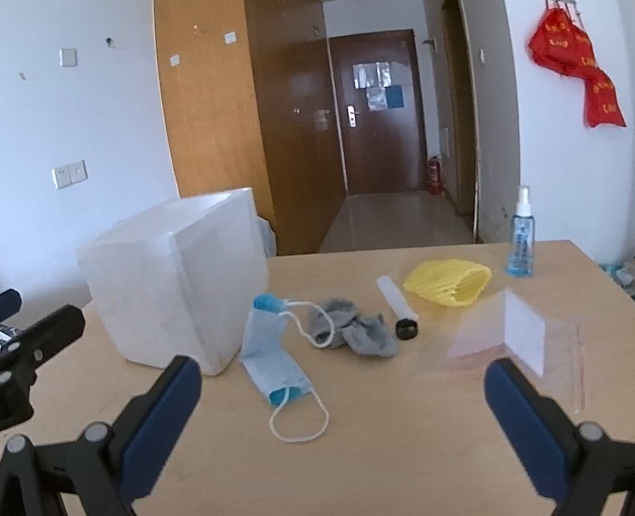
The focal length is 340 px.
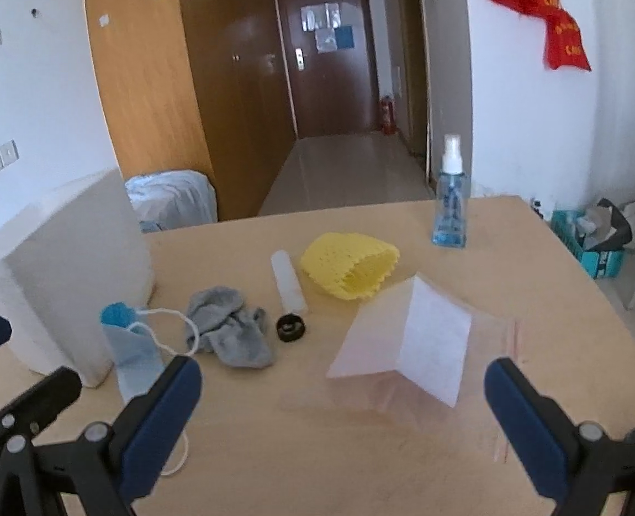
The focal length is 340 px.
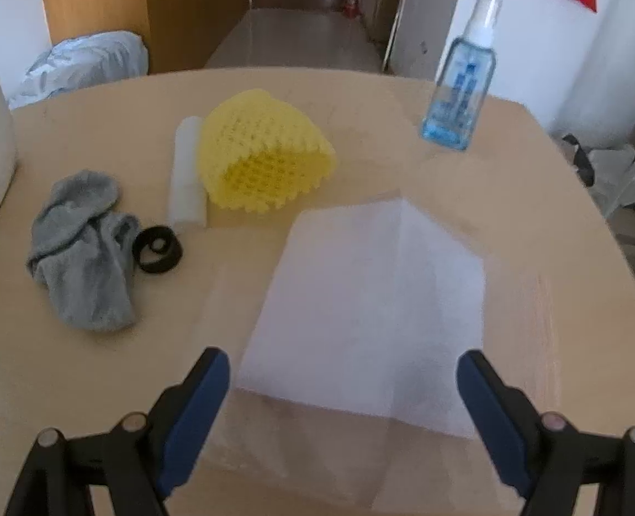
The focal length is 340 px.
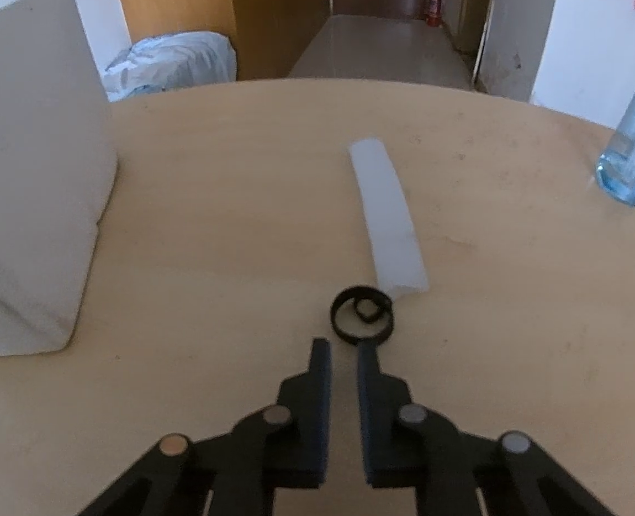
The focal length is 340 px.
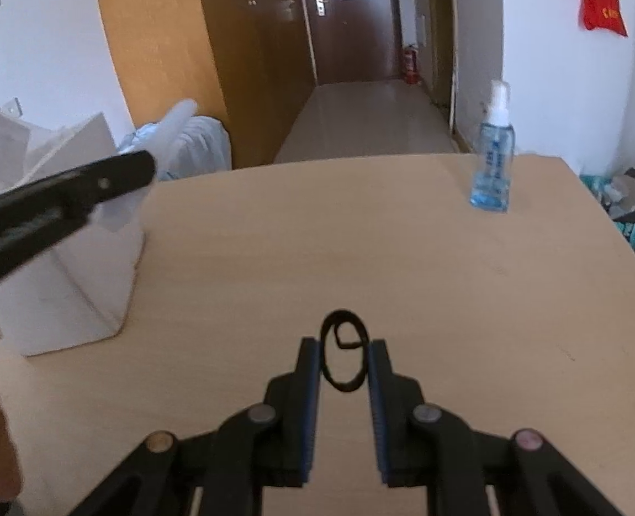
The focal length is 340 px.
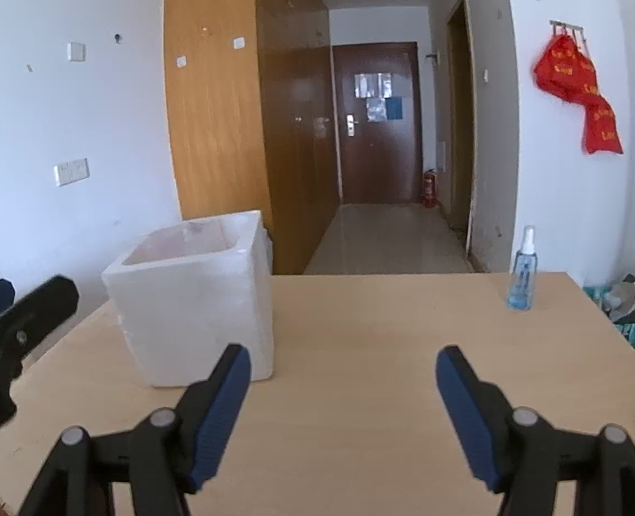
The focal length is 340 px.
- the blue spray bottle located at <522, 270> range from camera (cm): 43.5
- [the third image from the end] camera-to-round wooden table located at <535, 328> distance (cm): 13.0
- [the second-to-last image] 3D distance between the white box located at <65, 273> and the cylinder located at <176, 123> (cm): 14.6
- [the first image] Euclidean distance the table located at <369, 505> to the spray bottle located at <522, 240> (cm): 38.4
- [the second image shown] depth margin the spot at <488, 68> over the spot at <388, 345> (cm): 92.2
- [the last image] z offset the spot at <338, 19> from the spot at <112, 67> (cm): 218.5
